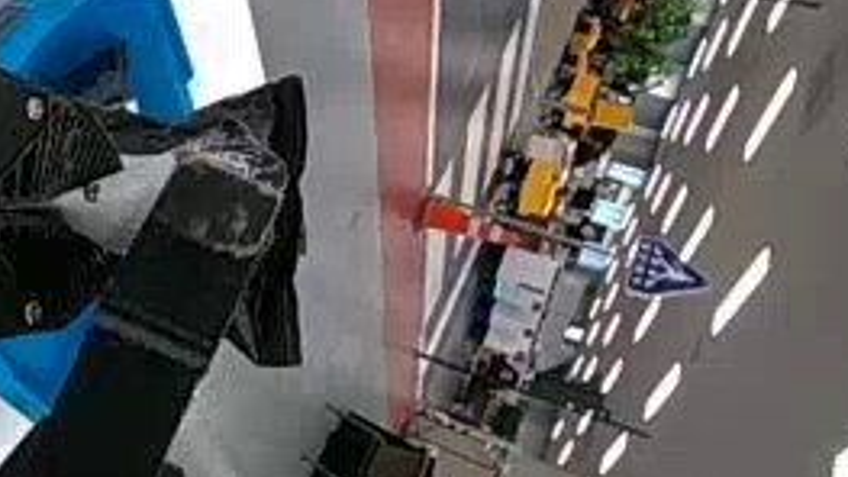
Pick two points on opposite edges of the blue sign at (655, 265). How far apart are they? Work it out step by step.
Real size ≈ 36.8 cm
Endpoints: (630, 265), (691, 265)
Size in pixels = 691 − 630 = 61 px
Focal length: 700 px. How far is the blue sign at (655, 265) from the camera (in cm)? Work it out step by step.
Depth = focal length × real size ÷ size in pixels = 700 × 36.8 ÷ 61 = 422.3 cm
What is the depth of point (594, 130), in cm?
1027.1
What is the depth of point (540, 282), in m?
8.790
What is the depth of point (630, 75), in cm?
1013.3
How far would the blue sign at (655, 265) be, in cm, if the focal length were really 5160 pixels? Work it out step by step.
Depth = focal length × real size ÷ size in pixels = 5160 × 36.8 ÷ 61 = 3112.9 cm
